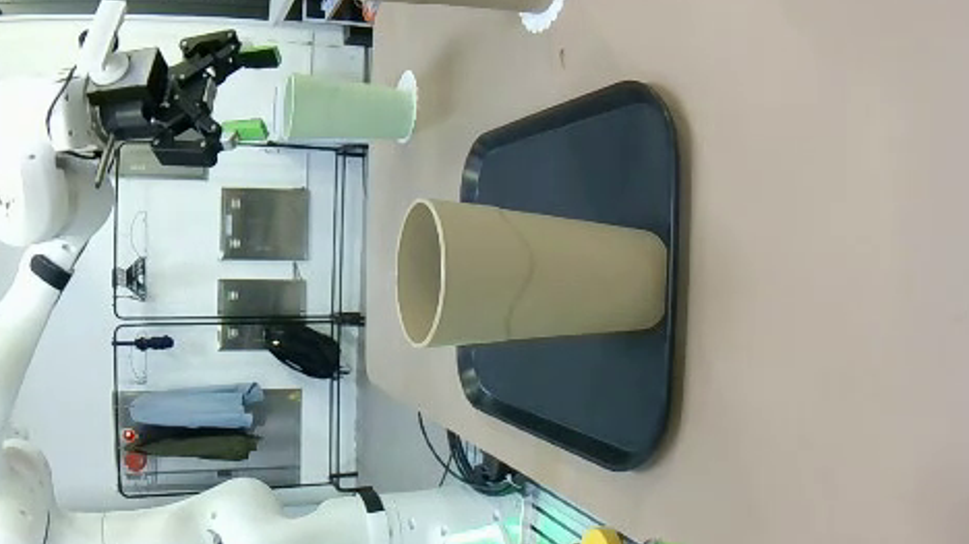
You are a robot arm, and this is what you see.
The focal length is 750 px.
(1) Considering the location of the white coaster at pixel 537,19, what displacement along the camera's left/right, up/down and forward/back would the tan cup at pixel 487,274 need to reach it?
a: right 2.6 in, up 9.7 in and forward 8.0 in b: left 2.6 in, up 9.7 in and forward 8.0 in c: left 2.6 in, down 9.7 in and forward 8.0 in d: right 2.6 in, down 9.7 in and forward 8.0 in
Solution: a
(2) If the gripper fingers can only open to 4.4 in, is the tan cup at pixel 487,274 narrow enough to fit between them?
a: No b: Yes
Solution: b
